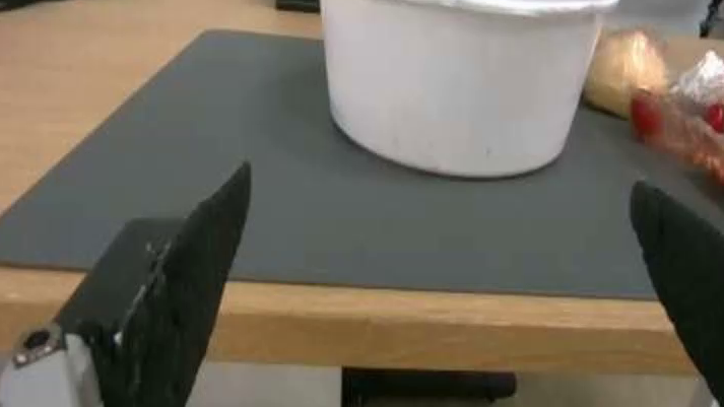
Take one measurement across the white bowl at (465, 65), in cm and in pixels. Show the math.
Actual size: about 18.1 cm
Endpoints: (325, 43), (582, 84)
Apparent size = sqrt((582 - 325)^2 + (84 - 43)^2) = 260 px
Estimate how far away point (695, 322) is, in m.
0.099
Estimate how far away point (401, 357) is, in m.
0.243
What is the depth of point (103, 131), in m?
0.344
